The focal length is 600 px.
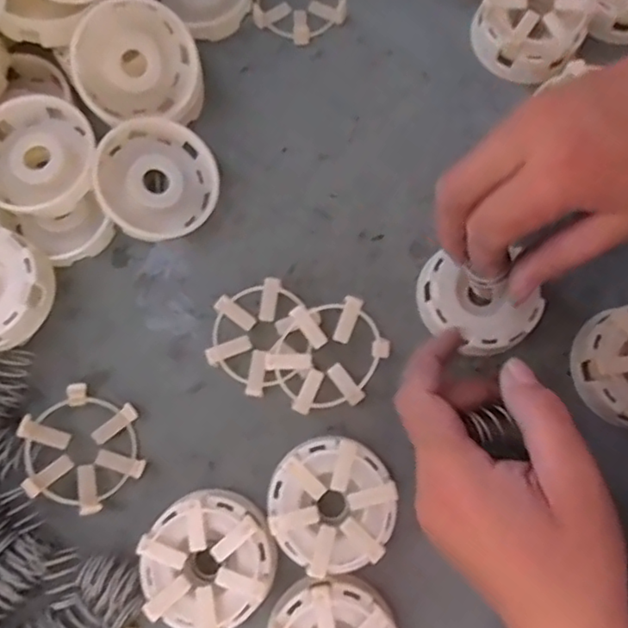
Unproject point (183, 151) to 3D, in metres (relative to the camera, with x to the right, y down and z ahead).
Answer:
(-0.079, -0.098, 0.359)

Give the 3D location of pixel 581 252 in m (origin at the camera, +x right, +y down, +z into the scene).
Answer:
(0.122, -0.028, 0.272)

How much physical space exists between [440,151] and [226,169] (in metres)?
0.131

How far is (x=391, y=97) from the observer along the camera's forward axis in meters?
0.372

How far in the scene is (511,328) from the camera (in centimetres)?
32.3

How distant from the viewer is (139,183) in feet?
1.101

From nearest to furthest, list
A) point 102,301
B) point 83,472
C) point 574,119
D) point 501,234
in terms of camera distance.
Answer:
point 574,119
point 501,234
point 83,472
point 102,301

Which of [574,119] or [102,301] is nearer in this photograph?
[574,119]

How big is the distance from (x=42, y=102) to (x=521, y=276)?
11.04 inches

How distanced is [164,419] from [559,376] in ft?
0.731

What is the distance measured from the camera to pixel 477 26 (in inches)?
14.60

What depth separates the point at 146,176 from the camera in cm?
34.1

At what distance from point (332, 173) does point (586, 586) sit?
25.1 centimetres

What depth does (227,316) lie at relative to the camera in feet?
1.089

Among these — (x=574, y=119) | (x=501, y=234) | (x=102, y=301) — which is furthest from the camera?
(x=102, y=301)

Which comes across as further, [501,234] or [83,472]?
[83,472]

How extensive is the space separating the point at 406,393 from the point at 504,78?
225 mm

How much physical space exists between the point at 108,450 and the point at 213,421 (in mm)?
57

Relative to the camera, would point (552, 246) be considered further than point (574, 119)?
Yes

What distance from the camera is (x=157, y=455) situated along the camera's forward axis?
1.074ft

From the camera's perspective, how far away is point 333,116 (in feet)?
1.217

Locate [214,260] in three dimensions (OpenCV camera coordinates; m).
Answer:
(-0.059, -0.032, 0.354)

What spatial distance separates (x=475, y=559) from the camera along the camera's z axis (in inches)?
10.12
